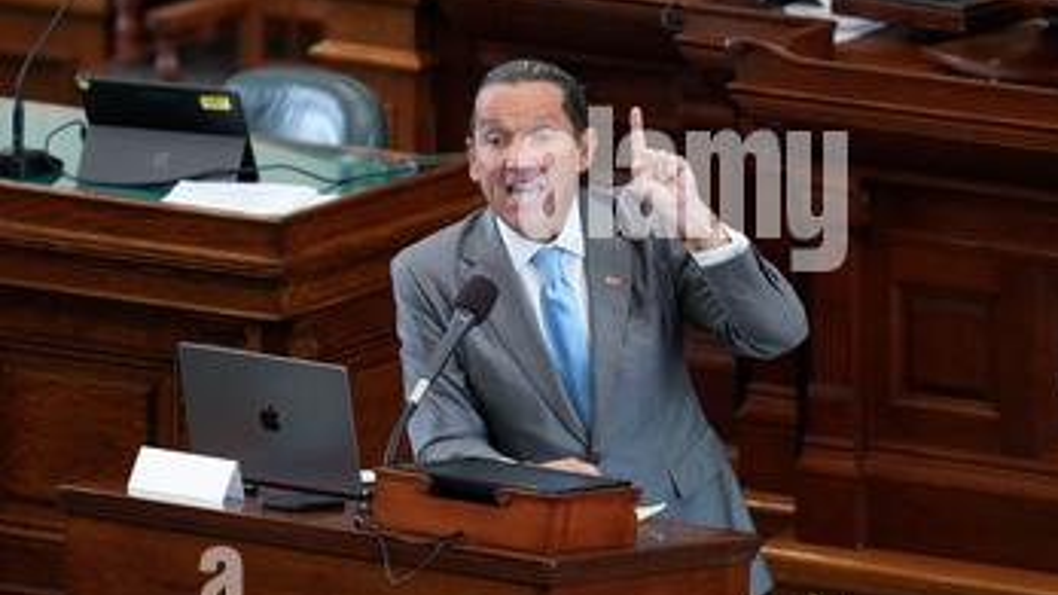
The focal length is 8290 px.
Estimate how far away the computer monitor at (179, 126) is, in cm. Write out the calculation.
Opposite edges: (82, 132), (252, 139)
Real span ≈ 27.5 cm
Apparent span = sqrt((252 - 82)^2 + (139 - 132)^2) = 170 px
Depth = focal length * real span / apparent span = 8290 * 27.5 / 170 = 1341.0 cm
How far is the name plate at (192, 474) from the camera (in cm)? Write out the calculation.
Opposite edges: (130, 471), (243, 487)
Real span ≈ 14.7 cm
Apparent span = sqrt((243 - 130)^2 + (487 - 471)^2) = 114 px
Depth = focal length * real span / apparent span = 8290 * 14.7 / 114 = 1069.0 cm
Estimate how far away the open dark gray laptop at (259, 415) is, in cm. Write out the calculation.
Opposite edges: (184, 425), (356, 425)
Real span ≈ 22.3 cm
Apparent span = 356 - 184 = 172 px
Depth = focal length * real span / apparent span = 8290 * 22.3 / 172 = 1074.8 cm
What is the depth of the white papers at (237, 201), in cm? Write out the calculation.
Opposite edges: (163, 197), (332, 200)
Real span ≈ 26.9 cm
Apparent span = sqrt((332 - 163)^2 + (200 - 197)^2) = 169 px
Depth = focal length * real span / apparent span = 8290 * 26.9 / 169 = 1319.5 cm
